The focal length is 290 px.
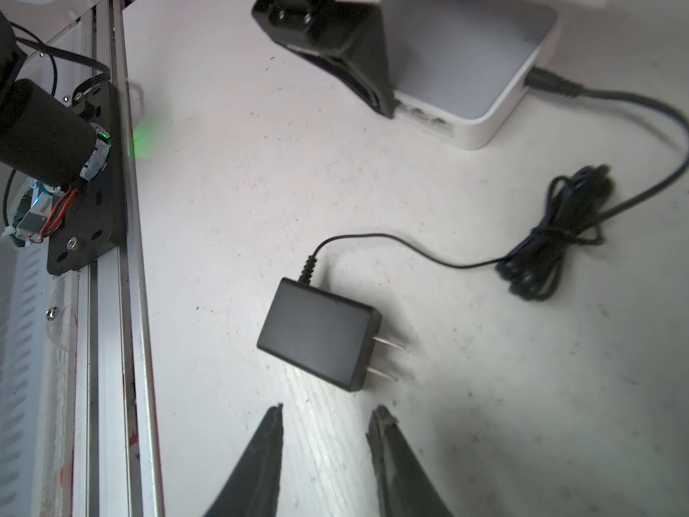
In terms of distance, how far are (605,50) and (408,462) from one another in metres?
0.215

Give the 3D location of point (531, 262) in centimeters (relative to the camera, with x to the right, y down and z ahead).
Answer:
(7.9, 0.1, 13.0)

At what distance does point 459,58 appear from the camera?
155mm

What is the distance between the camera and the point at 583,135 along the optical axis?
0.151m

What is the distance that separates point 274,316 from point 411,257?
0.075 meters

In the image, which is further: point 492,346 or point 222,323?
point 222,323

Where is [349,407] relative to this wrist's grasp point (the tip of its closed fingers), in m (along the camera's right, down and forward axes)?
(0.009, 0.017, 0.045)

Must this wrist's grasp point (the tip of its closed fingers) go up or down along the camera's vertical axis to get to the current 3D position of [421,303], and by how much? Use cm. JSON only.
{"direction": "up", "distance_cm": 2.9}

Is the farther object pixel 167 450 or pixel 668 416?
pixel 167 450

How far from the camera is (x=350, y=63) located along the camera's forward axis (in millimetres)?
122

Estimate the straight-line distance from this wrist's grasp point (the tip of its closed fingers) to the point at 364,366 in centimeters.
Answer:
3.9

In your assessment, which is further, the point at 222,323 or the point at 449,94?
the point at 222,323

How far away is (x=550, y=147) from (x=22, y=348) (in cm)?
37.6

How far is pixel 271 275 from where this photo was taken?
0.174m

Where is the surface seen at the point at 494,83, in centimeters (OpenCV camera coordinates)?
(7.3, -8.0, 14.6)

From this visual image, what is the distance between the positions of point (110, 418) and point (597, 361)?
10.09 inches

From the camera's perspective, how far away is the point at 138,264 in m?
0.208

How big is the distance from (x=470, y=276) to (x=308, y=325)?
8.0cm

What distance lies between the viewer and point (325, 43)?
121 mm

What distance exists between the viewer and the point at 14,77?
0.193 metres

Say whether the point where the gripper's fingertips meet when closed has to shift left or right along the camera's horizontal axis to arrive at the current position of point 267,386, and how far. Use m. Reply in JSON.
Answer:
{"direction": "left", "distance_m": 0.034}

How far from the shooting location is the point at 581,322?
0.418ft

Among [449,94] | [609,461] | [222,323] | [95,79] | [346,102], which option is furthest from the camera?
[95,79]

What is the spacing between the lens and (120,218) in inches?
8.71

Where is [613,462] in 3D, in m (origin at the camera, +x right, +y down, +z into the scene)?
(0.096, 0.069, 0.112)

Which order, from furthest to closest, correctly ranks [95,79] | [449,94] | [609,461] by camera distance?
[95,79], [449,94], [609,461]

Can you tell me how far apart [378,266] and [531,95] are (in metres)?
0.123
